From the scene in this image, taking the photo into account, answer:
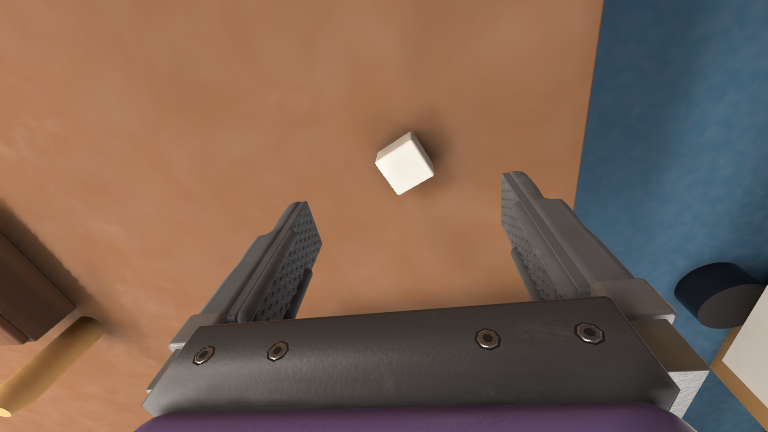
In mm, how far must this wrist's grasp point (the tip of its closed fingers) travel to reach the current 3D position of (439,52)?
106

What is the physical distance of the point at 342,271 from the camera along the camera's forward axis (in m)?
0.283

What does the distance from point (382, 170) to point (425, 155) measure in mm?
32

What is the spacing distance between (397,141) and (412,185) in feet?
0.106

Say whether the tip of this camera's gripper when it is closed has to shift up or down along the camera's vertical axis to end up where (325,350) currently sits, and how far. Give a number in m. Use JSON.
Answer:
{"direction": "down", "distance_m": 0.030}

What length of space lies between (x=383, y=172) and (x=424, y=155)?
3.0 cm

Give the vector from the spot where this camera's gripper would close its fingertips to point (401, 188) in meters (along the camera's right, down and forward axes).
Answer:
(0.002, -0.017, 0.057)

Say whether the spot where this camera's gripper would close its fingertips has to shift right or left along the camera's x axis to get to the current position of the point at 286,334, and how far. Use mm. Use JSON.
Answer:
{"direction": "left", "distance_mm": 32}

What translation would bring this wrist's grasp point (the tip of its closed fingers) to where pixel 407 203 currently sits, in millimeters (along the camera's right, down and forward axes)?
(9, -8, 88)

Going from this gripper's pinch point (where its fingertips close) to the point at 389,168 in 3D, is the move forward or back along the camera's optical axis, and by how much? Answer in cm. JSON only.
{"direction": "forward", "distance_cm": 5.0}

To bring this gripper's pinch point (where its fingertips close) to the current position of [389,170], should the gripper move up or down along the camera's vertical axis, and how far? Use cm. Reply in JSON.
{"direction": "up", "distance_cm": 2.9}

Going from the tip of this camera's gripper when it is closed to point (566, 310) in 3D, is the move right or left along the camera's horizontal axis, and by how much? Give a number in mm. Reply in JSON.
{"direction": "right", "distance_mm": 26}

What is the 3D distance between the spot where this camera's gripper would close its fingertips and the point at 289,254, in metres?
0.059

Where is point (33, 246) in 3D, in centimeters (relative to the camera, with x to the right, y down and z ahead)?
(-34.5, 3.0, 29.6)

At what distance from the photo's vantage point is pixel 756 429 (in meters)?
1.879

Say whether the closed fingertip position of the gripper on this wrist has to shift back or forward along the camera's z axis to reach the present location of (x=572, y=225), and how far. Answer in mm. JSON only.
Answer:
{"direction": "back", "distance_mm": 57}

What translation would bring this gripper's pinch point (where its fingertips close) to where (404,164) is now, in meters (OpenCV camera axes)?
(0.004, -0.032, 0.048)

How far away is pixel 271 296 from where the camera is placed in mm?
111

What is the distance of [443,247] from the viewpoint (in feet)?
0.855

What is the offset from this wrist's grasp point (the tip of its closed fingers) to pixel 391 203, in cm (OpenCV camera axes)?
(-0.4, -0.8, 8.9)
